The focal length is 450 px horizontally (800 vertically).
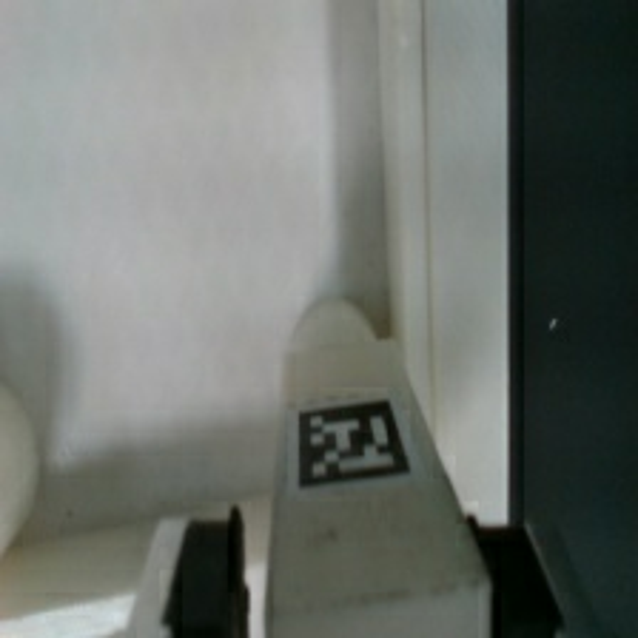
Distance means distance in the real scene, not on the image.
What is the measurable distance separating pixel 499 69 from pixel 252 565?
10.0cm

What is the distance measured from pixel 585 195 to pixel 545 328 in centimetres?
2.7

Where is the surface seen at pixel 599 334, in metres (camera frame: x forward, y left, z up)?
(0.155, -0.095, -0.004)

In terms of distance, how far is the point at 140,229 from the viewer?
13.7cm

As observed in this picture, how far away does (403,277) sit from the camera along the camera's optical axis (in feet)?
0.39

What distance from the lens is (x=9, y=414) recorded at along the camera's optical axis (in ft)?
0.46

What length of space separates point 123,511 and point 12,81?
80 mm

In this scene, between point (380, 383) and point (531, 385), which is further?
point (531, 385)

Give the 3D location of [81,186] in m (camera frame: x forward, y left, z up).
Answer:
(0.134, 0.072, 0.021)

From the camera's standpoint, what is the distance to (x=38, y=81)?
0.423ft

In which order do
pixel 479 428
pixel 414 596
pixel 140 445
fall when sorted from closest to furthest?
pixel 414 596 → pixel 479 428 → pixel 140 445

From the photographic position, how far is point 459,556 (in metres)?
0.06

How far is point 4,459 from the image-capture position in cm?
13.3

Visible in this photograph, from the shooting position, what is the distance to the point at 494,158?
0.377 ft

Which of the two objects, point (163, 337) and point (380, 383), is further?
point (163, 337)

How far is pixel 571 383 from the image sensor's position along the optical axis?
0.16 m

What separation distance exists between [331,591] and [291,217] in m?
0.09

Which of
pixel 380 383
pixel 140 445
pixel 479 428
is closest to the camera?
pixel 380 383

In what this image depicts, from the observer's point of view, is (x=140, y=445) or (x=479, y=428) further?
(x=140, y=445)

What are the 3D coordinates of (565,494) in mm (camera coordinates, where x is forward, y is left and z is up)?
(162, -87, -36)

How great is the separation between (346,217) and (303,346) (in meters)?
0.03

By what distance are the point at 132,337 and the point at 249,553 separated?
0.05 m

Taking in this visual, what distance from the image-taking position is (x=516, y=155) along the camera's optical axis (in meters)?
0.14
